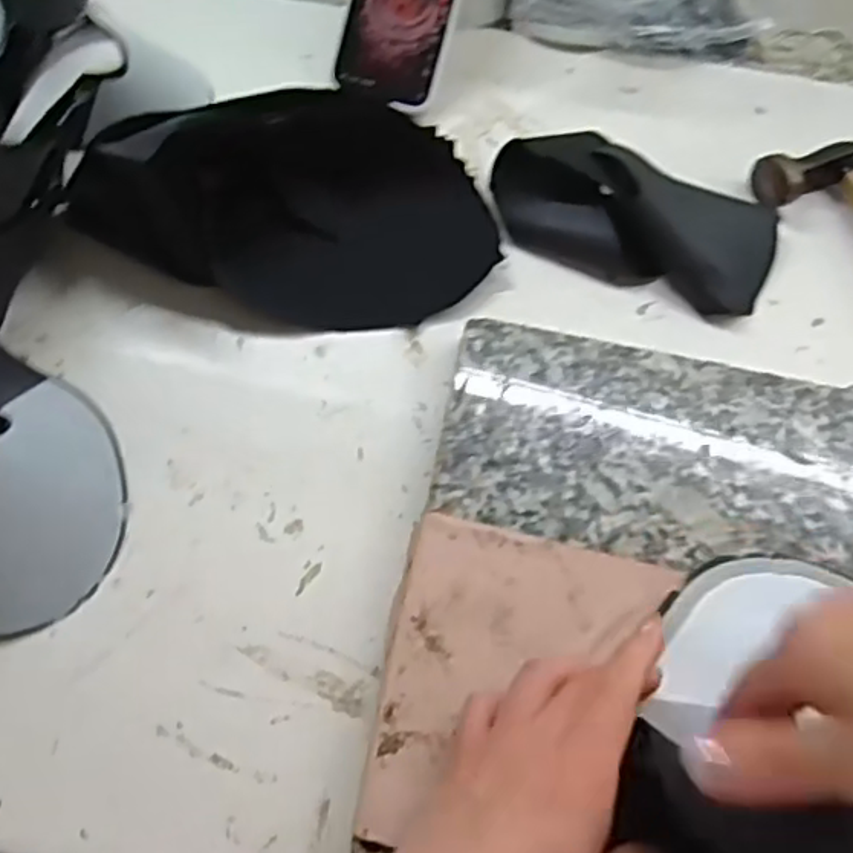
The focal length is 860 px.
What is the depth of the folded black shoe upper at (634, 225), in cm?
55.6
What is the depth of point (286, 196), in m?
0.469
